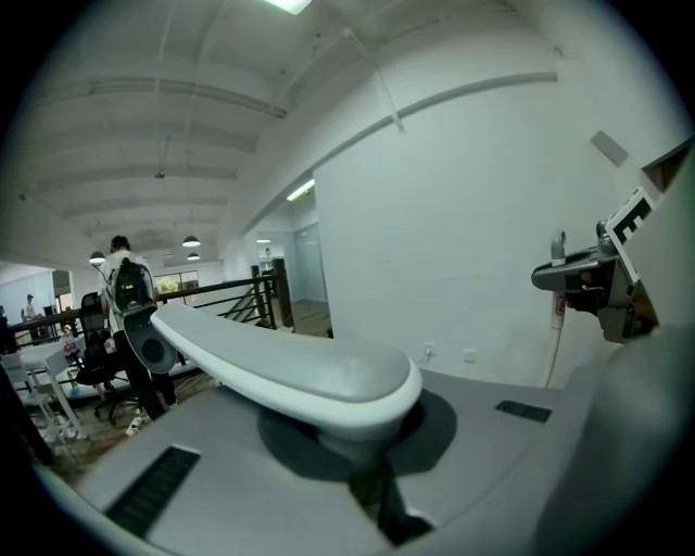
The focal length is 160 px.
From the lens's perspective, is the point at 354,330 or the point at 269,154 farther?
the point at 269,154

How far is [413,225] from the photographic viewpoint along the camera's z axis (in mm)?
1041

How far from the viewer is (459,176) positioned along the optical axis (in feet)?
2.601

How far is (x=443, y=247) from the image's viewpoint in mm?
937

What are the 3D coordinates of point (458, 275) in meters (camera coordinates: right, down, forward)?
(0.675, -0.005, 0.899)

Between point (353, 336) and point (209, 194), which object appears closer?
point (353, 336)

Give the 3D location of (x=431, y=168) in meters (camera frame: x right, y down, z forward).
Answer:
(0.538, -0.698, 0.889)

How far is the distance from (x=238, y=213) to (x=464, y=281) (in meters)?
4.625

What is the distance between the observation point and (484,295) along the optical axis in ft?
2.653

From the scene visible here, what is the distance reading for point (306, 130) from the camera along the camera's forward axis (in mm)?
1520

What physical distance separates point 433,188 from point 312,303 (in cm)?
429.1

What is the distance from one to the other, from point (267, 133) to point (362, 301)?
322.0 centimetres

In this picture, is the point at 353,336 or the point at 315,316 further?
the point at 315,316

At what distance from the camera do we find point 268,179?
2.227m

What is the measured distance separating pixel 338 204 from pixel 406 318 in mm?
1147

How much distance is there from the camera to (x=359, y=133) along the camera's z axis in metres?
1.112

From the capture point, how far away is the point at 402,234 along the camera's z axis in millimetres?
1101

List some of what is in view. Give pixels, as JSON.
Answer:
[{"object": "dustpan handle", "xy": [286, 365]}]
